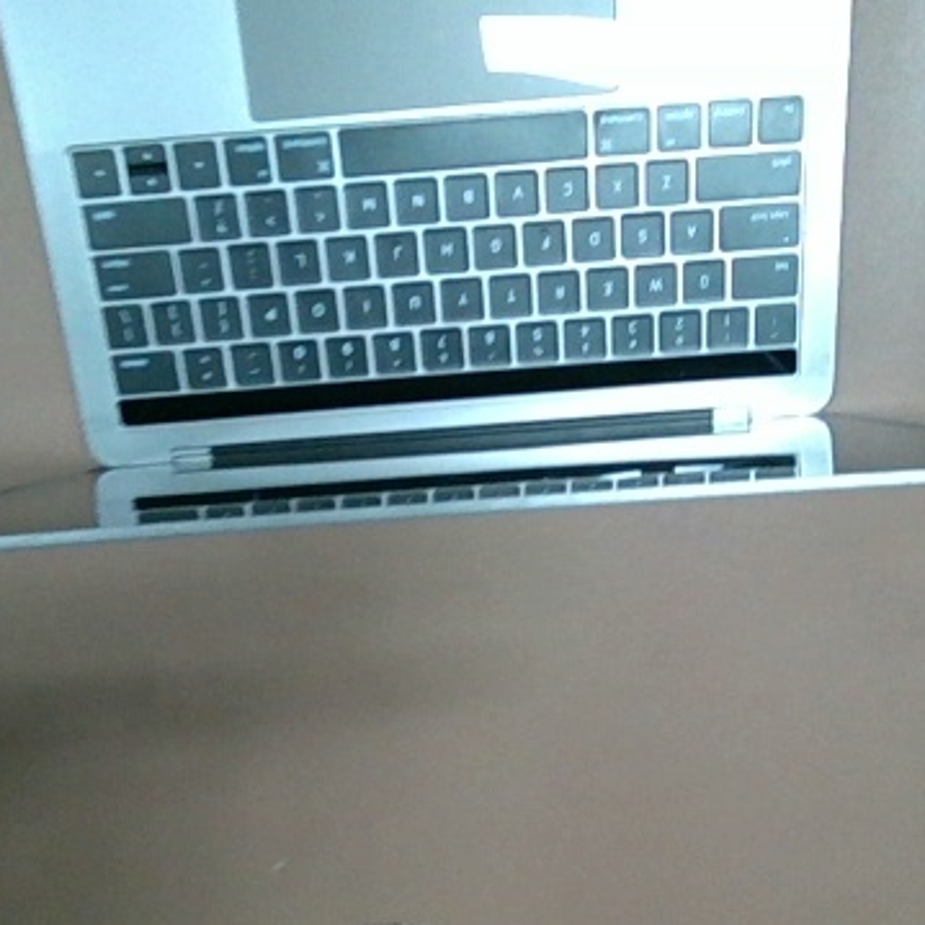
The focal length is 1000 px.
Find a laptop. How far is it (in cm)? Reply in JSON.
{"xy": [410, 248], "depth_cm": 38.1}
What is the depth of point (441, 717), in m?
0.456
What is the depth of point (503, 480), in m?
0.356
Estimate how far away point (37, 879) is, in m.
0.484
